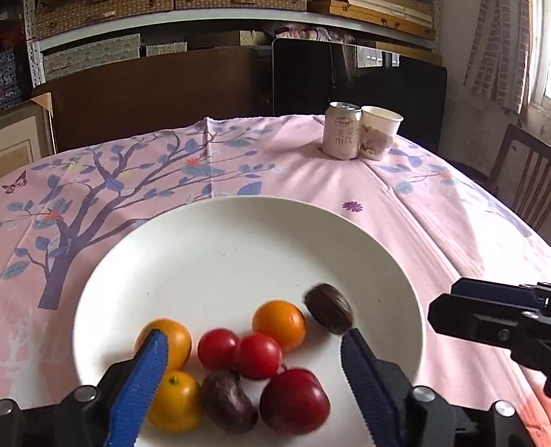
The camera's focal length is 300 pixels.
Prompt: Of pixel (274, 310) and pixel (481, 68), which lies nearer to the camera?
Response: pixel (274, 310)

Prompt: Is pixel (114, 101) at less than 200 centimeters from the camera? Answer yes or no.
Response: yes

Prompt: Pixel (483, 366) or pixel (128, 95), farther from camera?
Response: pixel (128, 95)

